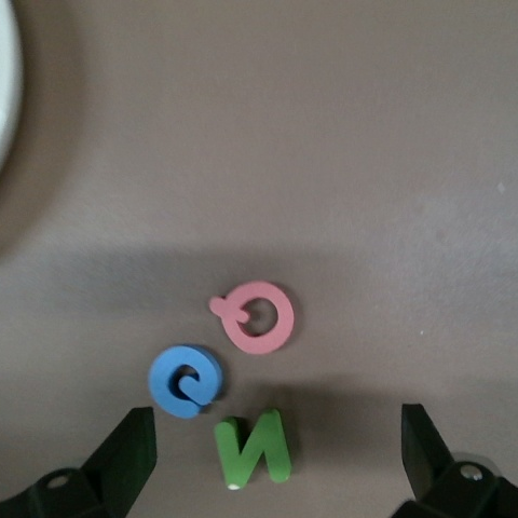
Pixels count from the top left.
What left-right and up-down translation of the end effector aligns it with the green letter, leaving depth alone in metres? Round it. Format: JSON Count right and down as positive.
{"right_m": -0.02, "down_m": 0.03}
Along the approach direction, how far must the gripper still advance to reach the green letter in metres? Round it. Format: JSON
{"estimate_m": 0.02}
